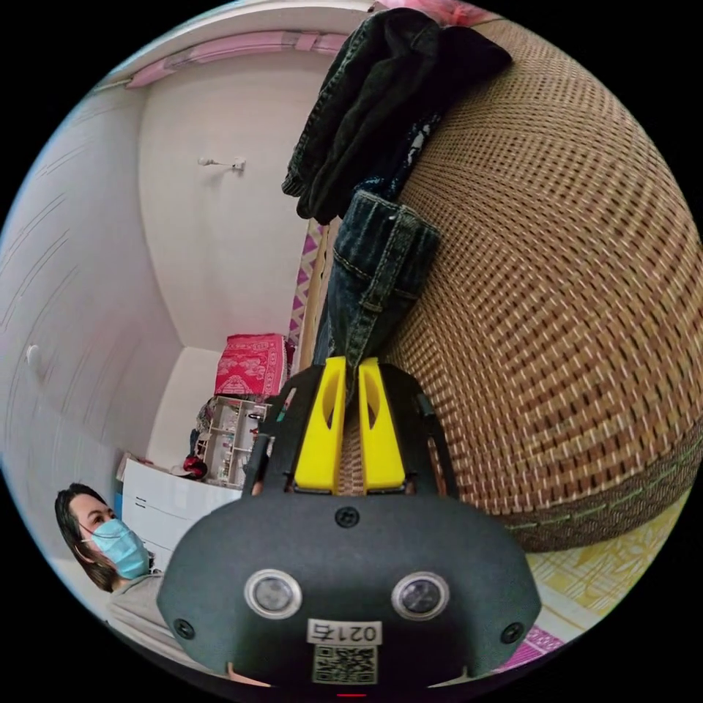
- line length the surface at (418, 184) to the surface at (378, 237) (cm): 14
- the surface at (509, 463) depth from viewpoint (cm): 8
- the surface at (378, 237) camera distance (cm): 14
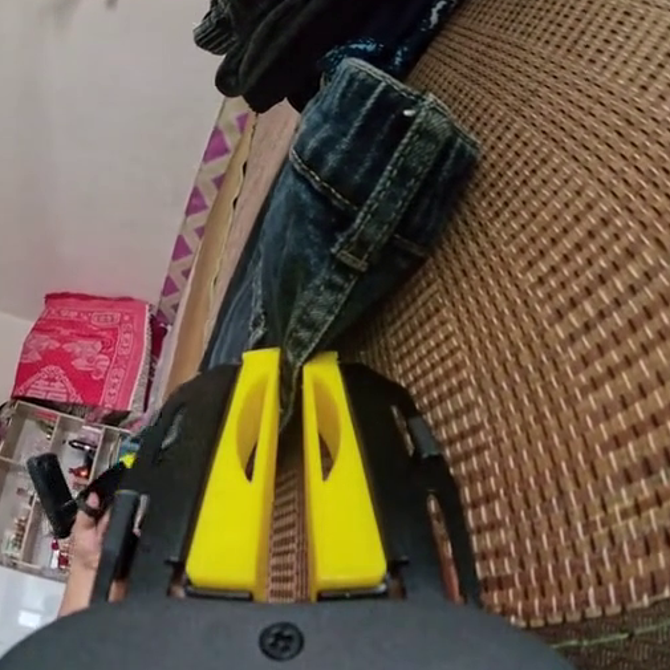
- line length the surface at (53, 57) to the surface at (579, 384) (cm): 239
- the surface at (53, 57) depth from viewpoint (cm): 129
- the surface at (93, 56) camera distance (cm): 135
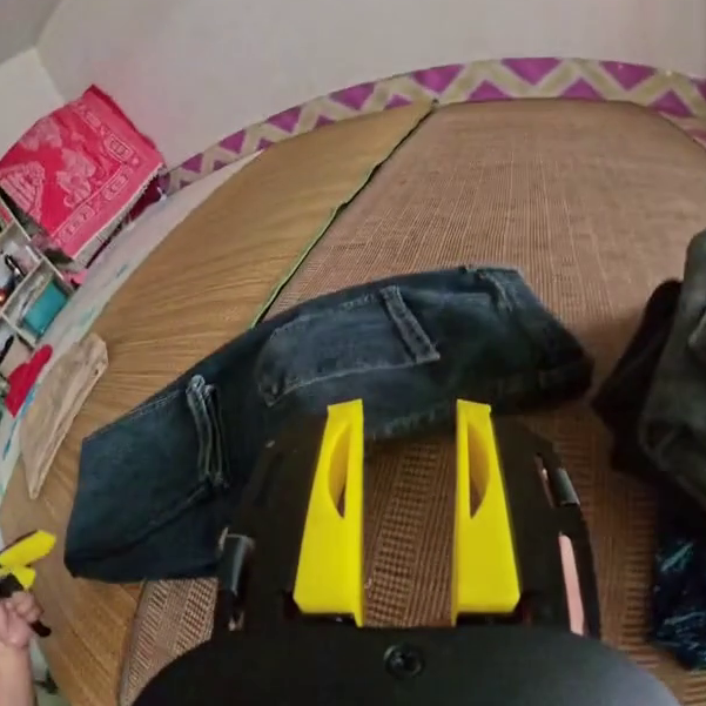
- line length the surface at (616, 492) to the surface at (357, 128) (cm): 139
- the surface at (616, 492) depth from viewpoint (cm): 16
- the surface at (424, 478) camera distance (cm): 23
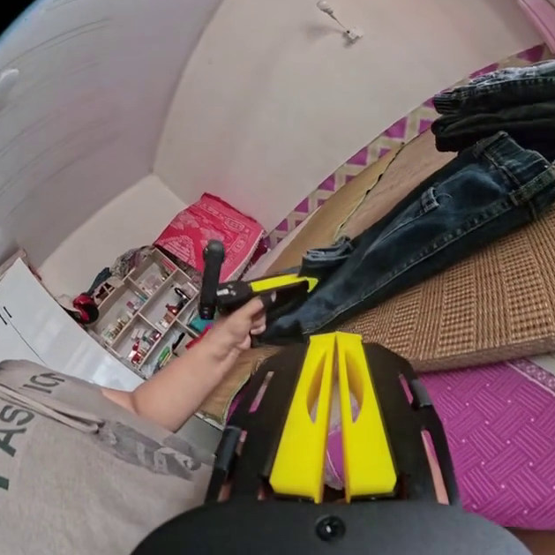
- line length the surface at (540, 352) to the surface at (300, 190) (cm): 255
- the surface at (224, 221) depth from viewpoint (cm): 301
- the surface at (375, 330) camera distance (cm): 29
